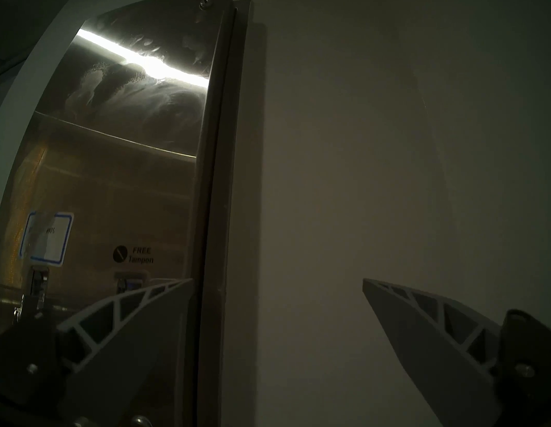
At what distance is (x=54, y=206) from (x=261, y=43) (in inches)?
14.22

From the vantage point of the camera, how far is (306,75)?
0.338m

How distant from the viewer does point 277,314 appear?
0.810ft

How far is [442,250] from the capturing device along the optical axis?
249mm

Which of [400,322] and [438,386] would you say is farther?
[400,322]

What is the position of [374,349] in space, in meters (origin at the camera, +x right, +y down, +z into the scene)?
(0.095, 0.130, 0.227)

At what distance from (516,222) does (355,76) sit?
10.67 inches

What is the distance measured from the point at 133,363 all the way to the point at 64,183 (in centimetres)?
29.1

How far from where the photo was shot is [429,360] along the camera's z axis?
0.214ft

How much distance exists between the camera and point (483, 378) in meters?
0.045

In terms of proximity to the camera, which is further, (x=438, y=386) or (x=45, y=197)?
(x=45, y=197)

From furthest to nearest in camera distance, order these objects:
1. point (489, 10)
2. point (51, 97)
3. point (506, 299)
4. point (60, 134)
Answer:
point (489, 10) > point (51, 97) > point (60, 134) > point (506, 299)

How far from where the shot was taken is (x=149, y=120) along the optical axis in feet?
0.894

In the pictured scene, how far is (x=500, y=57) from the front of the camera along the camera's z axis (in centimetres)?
30.9

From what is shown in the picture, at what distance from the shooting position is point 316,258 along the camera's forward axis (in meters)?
0.260

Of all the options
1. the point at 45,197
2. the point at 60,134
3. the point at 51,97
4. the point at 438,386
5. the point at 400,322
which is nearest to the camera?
the point at 438,386

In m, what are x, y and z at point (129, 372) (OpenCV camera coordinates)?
(-0.043, 0.047, 0.066)

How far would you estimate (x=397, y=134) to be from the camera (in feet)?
0.974

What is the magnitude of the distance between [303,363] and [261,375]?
0.139 feet

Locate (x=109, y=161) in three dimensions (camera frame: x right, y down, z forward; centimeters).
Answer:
(-18.3, -5.7, 26.1)

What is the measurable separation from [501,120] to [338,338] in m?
0.338

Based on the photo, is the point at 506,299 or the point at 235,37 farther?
the point at 235,37

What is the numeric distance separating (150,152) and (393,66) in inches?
13.40
